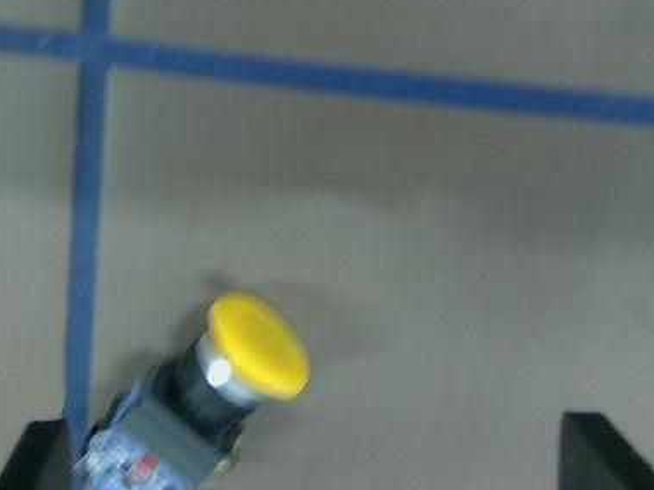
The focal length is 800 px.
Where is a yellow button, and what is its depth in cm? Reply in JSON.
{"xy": [254, 339], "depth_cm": 25.3}
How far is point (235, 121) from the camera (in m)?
0.27
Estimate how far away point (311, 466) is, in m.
0.28
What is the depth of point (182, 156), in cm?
26.9
